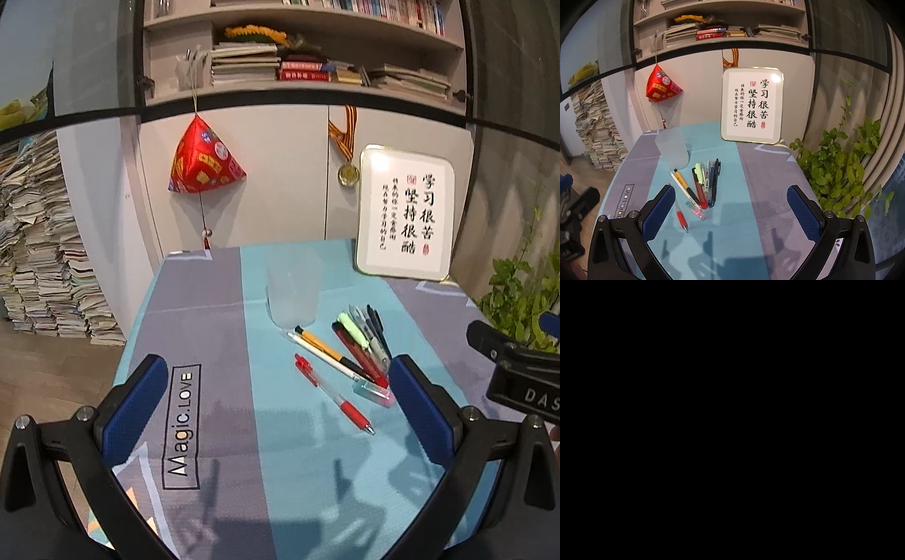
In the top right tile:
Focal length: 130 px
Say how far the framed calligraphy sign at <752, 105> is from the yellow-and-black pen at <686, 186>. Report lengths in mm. Approx. 297 mm.
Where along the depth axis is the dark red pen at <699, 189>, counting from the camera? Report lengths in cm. Approx. 28.5 cm.
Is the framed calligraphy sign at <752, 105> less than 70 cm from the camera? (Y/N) Y.
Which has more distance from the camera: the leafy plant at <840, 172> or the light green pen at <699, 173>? The leafy plant.
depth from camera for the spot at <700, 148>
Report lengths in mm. Approx. 418 mm.
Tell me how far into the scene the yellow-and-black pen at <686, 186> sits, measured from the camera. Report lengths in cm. Approx. 29.4 cm.
